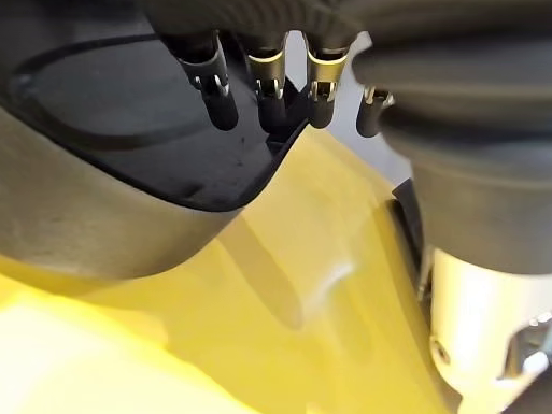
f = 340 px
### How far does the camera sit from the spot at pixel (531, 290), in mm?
63mm

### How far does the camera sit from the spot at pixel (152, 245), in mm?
98mm

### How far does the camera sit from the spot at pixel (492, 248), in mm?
60mm

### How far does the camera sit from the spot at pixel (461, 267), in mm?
66mm

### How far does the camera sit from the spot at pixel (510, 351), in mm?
76mm

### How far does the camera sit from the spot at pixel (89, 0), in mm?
191mm

